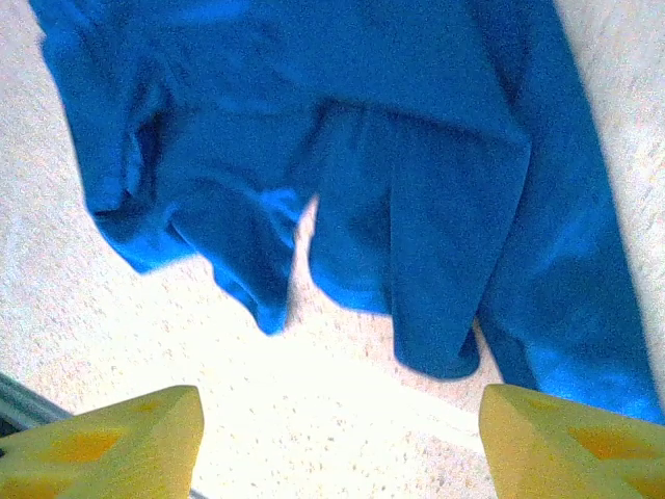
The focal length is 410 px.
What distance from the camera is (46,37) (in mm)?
333

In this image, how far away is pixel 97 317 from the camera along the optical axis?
37.9 cm

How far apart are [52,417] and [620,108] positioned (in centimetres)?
54.7

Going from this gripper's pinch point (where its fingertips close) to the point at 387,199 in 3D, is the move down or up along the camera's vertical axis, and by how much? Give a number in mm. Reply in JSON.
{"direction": "up", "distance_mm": 64}

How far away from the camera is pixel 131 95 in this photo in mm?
312

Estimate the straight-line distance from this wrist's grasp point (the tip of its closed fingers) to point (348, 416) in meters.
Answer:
0.209

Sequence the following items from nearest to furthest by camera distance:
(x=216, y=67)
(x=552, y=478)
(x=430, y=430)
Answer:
(x=552, y=478), (x=430, y=430), (x=216, y=67)

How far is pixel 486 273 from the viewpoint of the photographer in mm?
206

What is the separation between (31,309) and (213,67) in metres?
0.321

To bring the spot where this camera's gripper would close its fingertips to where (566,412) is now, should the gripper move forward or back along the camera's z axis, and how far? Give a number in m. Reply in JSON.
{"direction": "back", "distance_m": 0.019}

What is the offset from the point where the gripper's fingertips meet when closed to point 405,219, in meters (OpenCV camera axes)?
(0.037, -0.053, 0.125)

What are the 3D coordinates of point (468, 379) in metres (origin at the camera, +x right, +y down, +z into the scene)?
(0.084, 0.079, 0.253)

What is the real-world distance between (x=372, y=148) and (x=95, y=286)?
0.985ft

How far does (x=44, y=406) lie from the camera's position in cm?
42.2

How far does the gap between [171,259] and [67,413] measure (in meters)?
0.231

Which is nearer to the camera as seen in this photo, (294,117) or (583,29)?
(583,29)

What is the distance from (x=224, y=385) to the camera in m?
0.326

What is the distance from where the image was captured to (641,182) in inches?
8.28

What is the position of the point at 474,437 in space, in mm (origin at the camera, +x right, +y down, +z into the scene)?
(88, 115, 253)

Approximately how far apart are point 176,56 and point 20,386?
1.271 ft

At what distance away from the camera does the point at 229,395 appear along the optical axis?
1.068ft

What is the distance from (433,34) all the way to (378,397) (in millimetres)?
224

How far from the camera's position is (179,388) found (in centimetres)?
8.7

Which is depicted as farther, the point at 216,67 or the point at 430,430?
the point at 216,67

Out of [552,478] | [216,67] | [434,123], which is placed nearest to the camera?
[552,478]

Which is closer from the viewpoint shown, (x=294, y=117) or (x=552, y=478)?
(x=552, y=478)

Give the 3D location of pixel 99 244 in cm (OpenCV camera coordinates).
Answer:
(-21.5, -0.8, 37.0)
